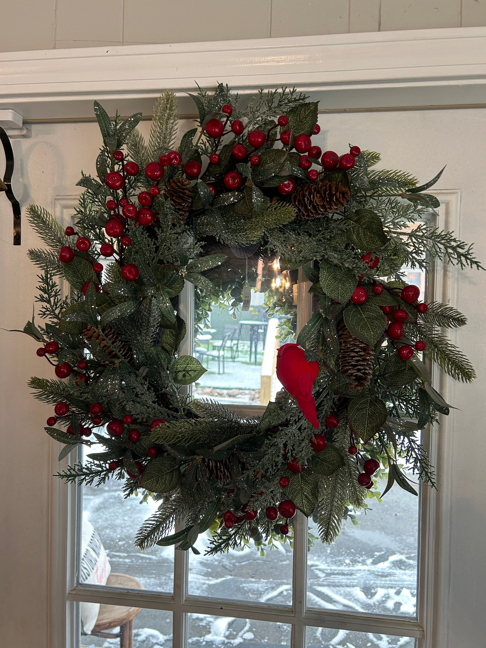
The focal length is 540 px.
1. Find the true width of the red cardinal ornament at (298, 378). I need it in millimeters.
Roughly 49 mm.
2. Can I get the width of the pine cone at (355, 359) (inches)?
The pine cone at (355, 359): about 1.9 in.
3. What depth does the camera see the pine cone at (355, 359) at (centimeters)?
I'd say 73.1 cm.
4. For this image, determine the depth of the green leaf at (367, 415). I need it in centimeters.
It's about 71.4 cm away.
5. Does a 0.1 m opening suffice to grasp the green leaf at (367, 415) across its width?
Yes
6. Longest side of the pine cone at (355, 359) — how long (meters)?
Around 0.095 m, longest side.
